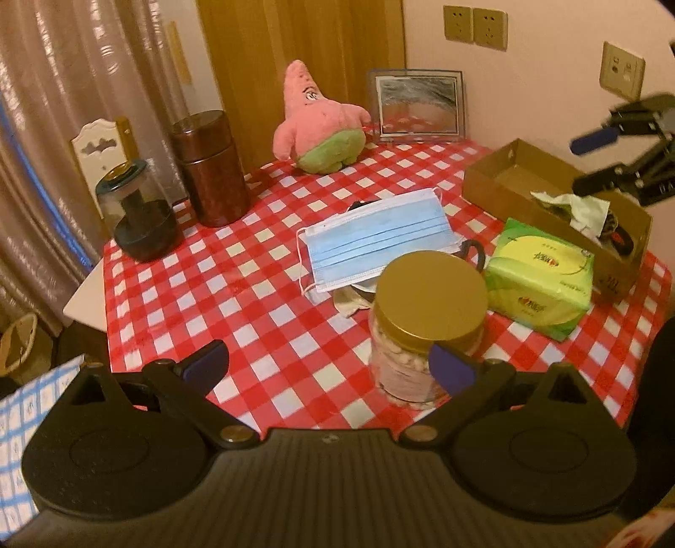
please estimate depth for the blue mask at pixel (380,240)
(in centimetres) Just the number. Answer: 36
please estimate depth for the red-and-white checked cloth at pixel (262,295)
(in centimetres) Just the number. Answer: 42
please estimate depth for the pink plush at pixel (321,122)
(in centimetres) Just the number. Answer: 54
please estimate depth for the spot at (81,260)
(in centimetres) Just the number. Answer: 123
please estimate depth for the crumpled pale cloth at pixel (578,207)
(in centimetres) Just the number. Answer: 40
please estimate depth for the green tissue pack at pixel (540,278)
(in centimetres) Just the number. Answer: 28
